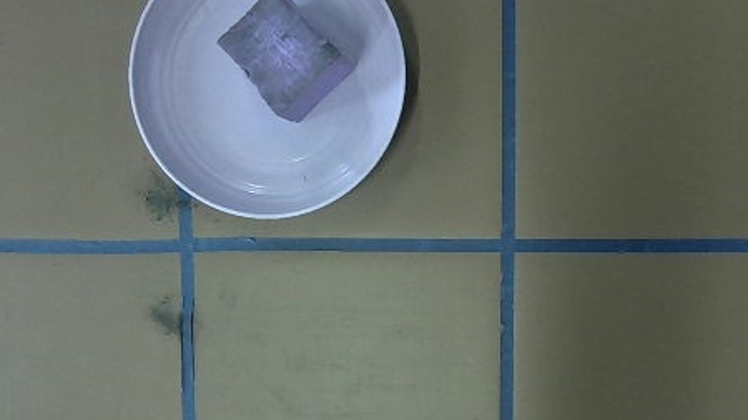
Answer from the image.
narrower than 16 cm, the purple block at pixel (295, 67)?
Yes.

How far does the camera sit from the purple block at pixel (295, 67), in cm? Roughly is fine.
Close to 50 cm.

